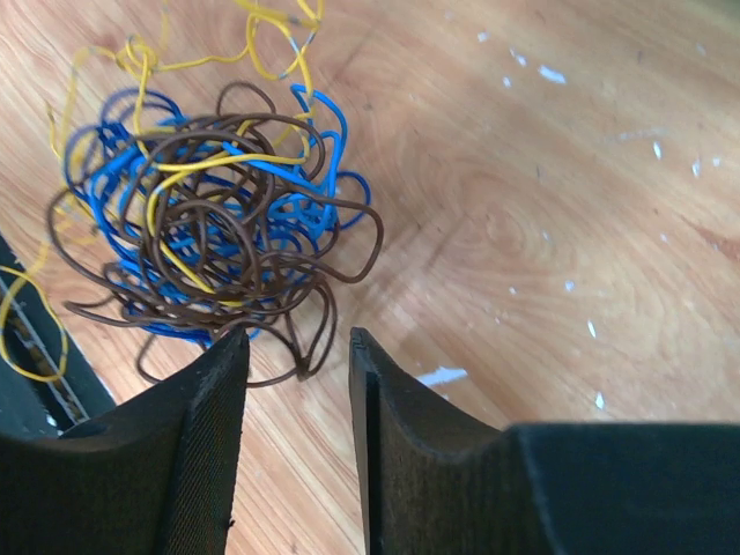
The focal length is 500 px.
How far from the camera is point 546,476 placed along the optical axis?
0.110 ft

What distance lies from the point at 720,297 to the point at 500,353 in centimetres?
6.0

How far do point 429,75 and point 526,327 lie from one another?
0.09m

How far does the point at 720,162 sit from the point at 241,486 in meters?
0.19

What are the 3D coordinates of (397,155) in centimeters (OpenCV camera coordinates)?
(0.9, -4.3, 17.6)

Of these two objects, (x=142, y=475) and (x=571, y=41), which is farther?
(x=571, y=41)

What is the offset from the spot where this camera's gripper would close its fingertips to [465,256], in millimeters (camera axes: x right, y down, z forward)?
(52, -26, 20)

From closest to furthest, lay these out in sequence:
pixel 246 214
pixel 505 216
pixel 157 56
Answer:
pixel 246 214, pixel 505 216, pixel 157 56

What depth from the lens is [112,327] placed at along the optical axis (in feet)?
0.72

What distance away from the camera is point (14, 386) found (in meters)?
0.24

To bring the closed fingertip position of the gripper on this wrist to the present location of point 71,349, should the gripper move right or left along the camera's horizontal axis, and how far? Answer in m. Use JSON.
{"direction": "left", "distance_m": 0.126}

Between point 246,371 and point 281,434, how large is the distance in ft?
0.18

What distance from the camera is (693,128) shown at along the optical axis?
14.8cm

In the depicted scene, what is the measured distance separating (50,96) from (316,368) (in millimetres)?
199

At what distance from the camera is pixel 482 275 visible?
16.5cm

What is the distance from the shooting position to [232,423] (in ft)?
0.39

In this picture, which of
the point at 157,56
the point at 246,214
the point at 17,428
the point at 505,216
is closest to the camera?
the point at 246,214

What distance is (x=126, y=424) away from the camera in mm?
73

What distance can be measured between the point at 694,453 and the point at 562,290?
0.13 meters

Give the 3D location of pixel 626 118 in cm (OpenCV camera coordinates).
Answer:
(7.5, -4.7, 15.4)

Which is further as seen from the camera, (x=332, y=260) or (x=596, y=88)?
(x=332, y=260)

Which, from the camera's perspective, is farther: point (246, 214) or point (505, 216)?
point (505, 216)

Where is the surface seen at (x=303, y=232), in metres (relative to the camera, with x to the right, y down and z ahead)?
(-0.023, -0.015, 0.169)

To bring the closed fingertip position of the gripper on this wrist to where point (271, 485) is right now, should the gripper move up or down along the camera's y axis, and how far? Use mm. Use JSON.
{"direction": "down", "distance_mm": 61}

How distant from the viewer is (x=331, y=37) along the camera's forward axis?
186 mm

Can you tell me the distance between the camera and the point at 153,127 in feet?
0.69

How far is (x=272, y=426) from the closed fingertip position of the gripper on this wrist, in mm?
59
